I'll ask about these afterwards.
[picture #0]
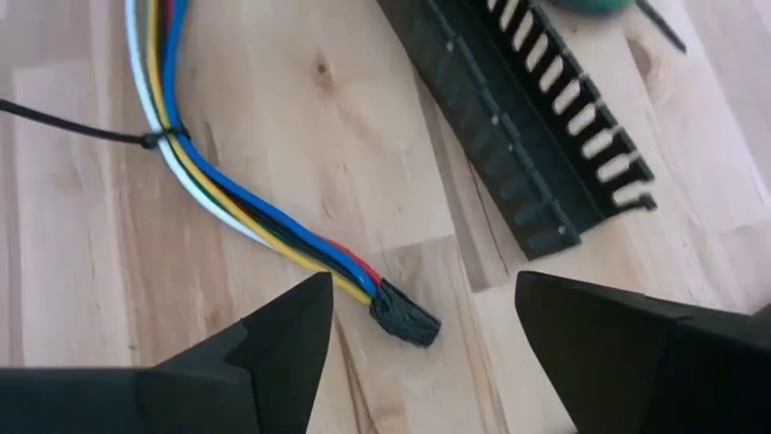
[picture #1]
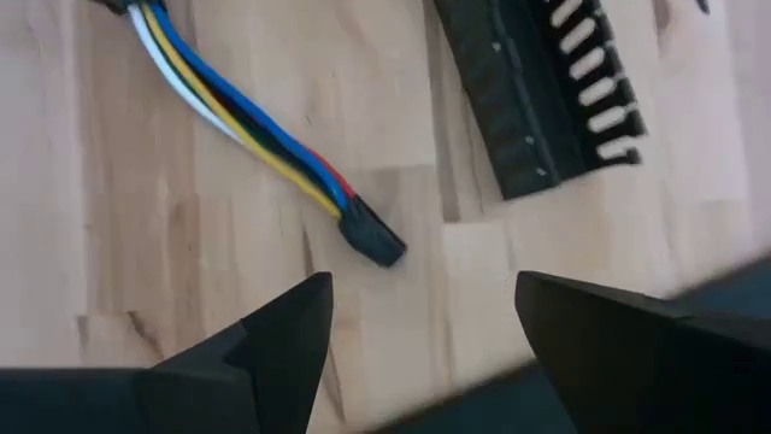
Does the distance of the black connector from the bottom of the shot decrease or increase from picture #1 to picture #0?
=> Decrease
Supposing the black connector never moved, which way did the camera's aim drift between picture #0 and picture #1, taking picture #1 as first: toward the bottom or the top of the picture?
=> The top
